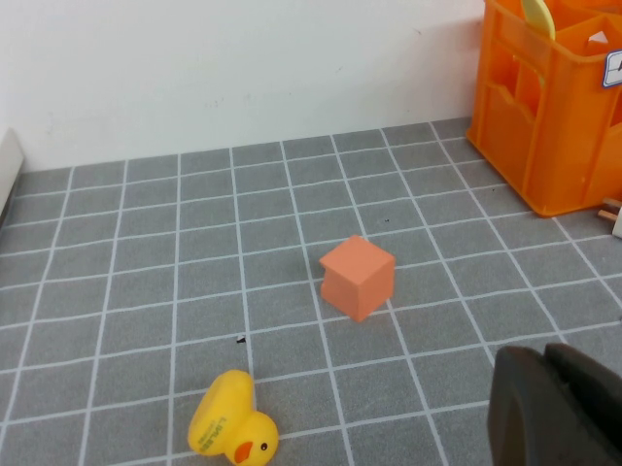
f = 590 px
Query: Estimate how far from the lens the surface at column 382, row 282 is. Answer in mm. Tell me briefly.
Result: Roughly 393 millimeters.
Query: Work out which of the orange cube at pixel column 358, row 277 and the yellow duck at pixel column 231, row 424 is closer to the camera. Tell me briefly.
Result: Pretty sure it's the yellow duck.
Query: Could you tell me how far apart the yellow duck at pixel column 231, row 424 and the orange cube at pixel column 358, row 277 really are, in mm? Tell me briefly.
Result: It's about 124 millimeters.
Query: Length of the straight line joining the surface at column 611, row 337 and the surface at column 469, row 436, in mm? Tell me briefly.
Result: roughly 121 millimeters
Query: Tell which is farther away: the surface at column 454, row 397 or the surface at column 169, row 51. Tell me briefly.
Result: It's the surface at column 169, row 51.
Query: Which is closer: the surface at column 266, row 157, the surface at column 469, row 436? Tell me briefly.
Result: the surface at column 469, row 436
